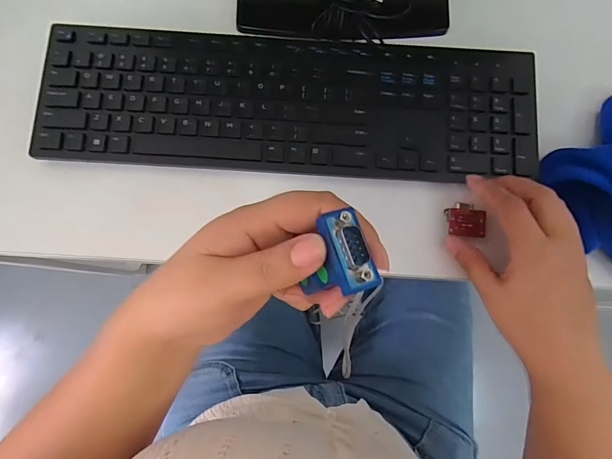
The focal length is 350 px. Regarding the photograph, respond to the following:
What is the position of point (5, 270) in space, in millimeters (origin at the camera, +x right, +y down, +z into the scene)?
(-974, 134, 1122)

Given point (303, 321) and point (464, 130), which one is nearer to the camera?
point (464, 130)

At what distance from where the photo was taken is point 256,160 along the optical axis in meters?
0.30

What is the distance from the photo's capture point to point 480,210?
29.9cm

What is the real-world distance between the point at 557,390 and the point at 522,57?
28.2 centimetres

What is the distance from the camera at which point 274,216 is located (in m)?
0.17

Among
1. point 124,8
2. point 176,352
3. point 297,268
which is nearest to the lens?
point 297,268

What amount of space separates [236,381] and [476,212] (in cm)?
34.8

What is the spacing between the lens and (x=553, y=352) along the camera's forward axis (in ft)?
0.79

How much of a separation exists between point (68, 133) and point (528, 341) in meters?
0.40

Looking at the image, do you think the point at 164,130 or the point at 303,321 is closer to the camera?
the point at 164,130

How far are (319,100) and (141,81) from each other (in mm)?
158

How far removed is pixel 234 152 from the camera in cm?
30.0

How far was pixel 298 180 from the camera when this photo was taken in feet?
0.98

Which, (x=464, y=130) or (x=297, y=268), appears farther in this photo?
(x=464, y=130)

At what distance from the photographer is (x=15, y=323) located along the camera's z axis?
1190mm

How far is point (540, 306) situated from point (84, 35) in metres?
0.43

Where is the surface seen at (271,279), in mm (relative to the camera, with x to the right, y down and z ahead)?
(-15, 22, 155)

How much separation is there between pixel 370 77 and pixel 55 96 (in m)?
0.27

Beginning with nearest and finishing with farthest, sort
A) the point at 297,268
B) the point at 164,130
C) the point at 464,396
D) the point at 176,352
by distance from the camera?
the point at 297,268
the point at 176,352
the point at 164,130
the point at 464,396

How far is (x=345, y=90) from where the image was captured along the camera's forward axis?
12.08 inches

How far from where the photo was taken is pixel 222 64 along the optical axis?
307 millimetres

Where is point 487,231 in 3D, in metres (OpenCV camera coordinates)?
(0.153, 0.001, 0.293)
